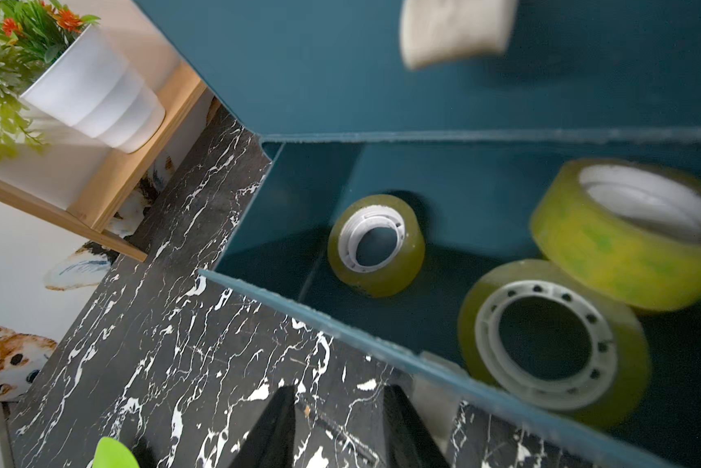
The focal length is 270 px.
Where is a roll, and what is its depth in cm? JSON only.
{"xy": [353, 272], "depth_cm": 15.6}
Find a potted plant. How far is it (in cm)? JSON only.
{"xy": [45, 61], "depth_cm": 33.1}
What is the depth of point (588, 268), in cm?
9.9
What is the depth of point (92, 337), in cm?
39.1
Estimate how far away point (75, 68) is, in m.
0.32
